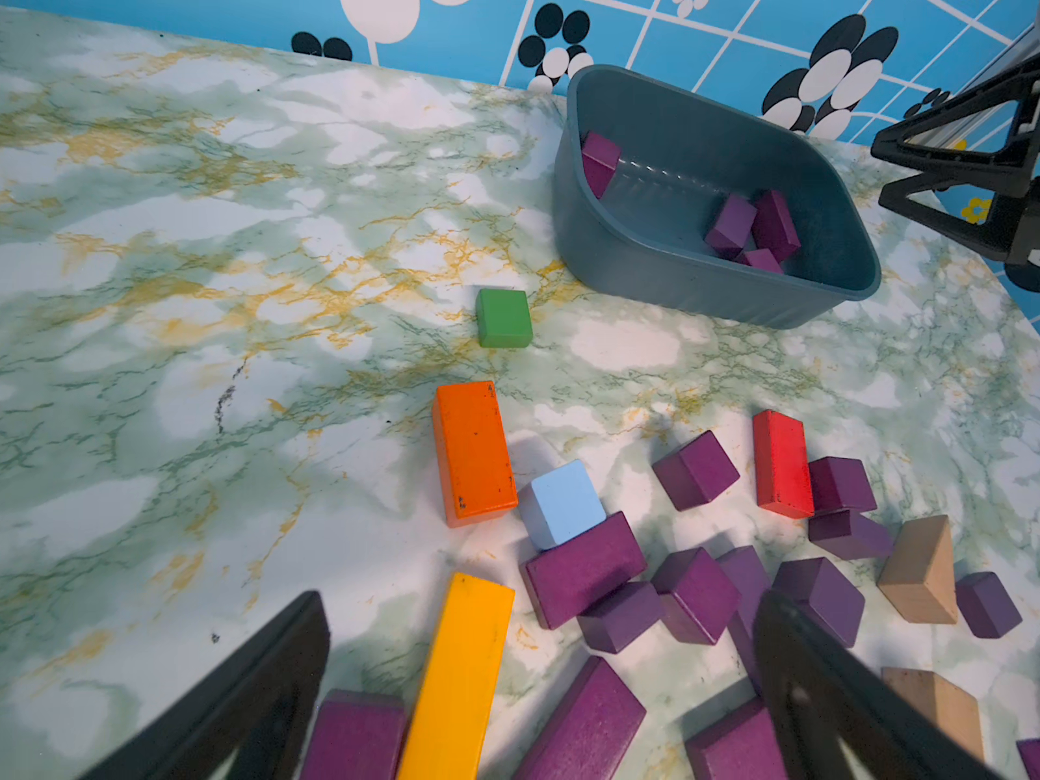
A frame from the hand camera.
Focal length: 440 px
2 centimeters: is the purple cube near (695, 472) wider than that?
Yes.
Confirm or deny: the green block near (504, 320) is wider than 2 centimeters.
Yes.
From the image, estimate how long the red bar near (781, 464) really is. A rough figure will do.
6 centimeters.
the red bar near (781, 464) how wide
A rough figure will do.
3 centimeters.
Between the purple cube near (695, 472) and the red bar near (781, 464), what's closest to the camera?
The purple cube.
